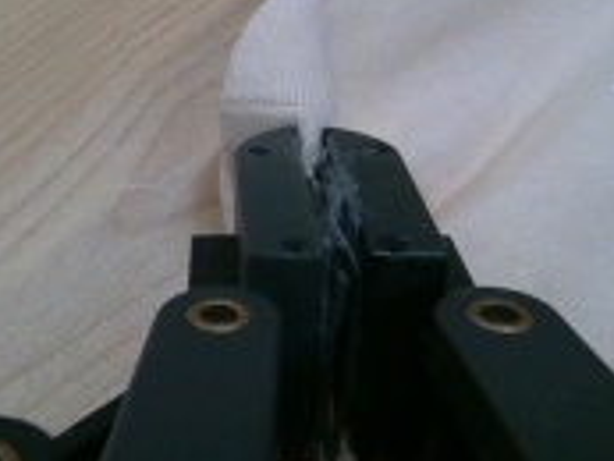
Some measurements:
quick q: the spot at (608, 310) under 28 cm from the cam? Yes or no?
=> yes
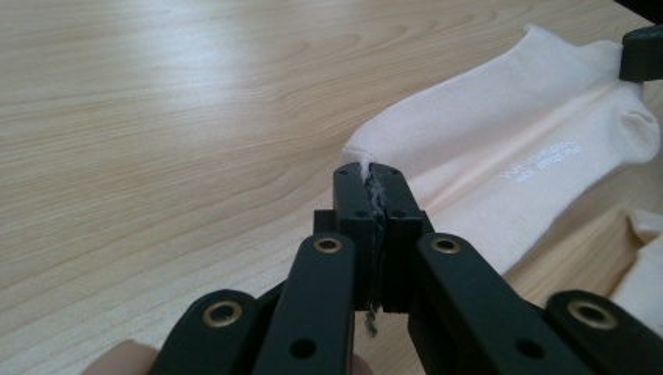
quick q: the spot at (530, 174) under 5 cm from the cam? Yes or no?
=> no
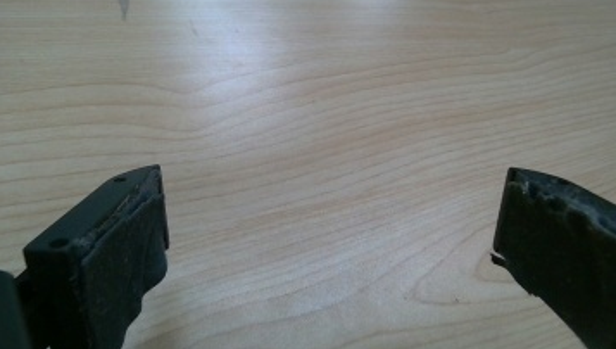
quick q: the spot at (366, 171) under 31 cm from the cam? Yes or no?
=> yes
